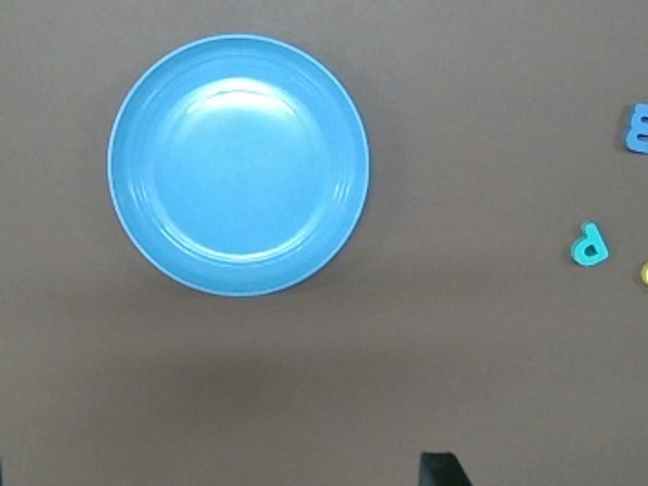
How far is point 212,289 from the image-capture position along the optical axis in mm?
540

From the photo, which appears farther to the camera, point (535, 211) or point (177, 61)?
point (535, 211)

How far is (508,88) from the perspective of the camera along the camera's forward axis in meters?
0.558

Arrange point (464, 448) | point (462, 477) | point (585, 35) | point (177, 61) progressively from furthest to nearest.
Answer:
point (464, 448) > point (585, 35) > point (177, 61) > point (462, 477)

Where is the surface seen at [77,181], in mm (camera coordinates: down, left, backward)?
(-48, 194, -539)

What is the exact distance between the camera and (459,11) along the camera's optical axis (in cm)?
54.5

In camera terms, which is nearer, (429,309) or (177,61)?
(177,61)

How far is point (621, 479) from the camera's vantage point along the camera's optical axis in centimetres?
61.6

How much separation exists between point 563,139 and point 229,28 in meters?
0.274

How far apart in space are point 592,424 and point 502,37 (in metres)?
0.321

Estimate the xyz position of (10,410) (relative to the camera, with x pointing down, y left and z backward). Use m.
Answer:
(0.137, 0.256, -0.563)

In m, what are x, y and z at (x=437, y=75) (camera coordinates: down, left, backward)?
(-0.130, -0.087, -0.551)

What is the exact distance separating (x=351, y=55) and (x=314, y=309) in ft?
0.661

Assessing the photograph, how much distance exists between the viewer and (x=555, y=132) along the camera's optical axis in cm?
56.6

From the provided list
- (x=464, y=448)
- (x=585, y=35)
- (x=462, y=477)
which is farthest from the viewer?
(x=464, y=448)

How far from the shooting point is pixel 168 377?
1.869 ft

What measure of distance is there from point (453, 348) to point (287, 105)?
23.6cm

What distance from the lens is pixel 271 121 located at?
541 mm

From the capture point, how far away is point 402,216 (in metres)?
0.567

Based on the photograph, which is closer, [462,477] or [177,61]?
[462,477]

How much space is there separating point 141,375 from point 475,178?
12.17 inches

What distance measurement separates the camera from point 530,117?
56.3cm

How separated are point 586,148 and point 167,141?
0.328 meters
